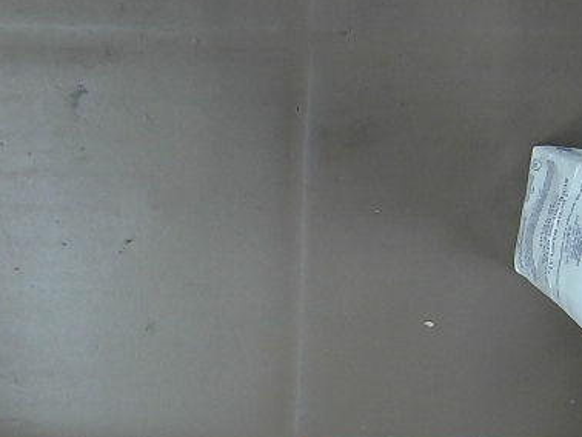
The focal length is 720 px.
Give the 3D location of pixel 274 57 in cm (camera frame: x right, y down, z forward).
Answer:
(-0.9, -8.4, 38.3)

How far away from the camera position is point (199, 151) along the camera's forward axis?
15.40 inches

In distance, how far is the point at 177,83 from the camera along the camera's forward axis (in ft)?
1.260

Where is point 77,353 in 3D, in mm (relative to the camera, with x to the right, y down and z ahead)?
(-125, 79, 412)

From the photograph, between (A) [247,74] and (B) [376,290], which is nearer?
(A) [247,74]

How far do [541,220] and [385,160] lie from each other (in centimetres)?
8.6

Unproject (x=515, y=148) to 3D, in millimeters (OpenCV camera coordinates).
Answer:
(120, -37, 395)

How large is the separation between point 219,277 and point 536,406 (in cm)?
20.4

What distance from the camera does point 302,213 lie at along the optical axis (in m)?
0.399

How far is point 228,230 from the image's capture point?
400 mm

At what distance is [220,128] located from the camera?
389mm

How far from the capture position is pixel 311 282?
0.407m

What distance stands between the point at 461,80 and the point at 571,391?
0.637 ft

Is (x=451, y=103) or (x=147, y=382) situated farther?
(x=147, y=382)

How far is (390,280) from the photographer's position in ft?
1.337

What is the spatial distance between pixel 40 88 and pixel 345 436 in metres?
0.264

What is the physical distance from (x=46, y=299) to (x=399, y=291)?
20.2cm

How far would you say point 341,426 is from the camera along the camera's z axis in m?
0.425

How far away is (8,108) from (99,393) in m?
0.171

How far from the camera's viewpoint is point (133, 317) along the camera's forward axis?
1.340ft
